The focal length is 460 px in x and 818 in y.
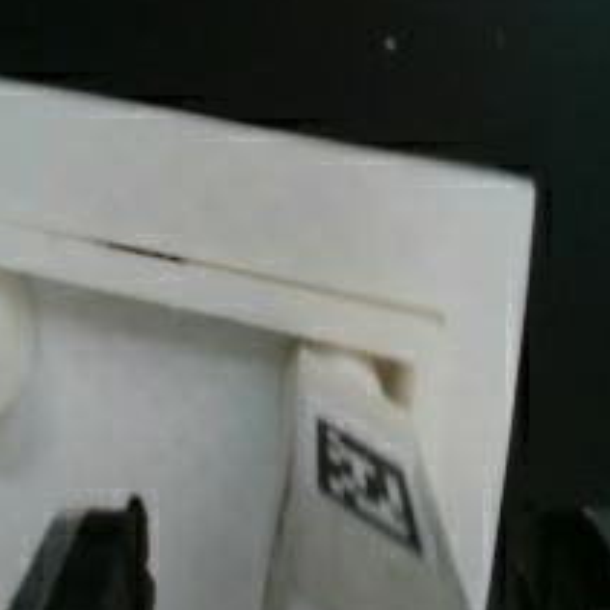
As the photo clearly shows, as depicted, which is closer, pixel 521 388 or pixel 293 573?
pixel 293 573

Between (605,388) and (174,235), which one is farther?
(605,388)

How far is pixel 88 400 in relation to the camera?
0.151 m

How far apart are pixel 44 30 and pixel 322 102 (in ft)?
0.284

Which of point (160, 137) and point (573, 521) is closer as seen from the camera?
point (573, 521)

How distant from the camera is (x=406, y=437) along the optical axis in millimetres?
113

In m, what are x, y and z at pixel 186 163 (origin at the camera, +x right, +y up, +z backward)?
(-0.030, 0.020, -0.116)

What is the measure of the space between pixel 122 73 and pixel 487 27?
111mm

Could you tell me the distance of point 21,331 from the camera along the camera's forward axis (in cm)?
14.1

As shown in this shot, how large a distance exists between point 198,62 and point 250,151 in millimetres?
37

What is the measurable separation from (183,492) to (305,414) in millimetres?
69

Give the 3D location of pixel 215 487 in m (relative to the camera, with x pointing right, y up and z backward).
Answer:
(-0.030, -0.035, -0.154)

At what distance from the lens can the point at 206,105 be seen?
0.142m

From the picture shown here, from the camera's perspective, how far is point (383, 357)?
12.4 centimetres

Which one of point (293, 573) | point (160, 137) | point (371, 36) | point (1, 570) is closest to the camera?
point (293, 573)

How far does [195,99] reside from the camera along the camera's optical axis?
142 millimetres

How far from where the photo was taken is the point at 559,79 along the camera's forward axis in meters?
0.139

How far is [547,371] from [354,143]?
3.01 inches

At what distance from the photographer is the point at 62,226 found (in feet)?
0.389

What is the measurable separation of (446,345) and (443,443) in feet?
0.051

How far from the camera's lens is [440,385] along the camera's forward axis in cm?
12.2

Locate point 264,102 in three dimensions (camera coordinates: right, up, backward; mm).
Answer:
(-13, 35, -142)

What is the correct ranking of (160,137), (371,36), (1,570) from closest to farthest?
1. (160,137)
2. (371,36)
3. (1,570)
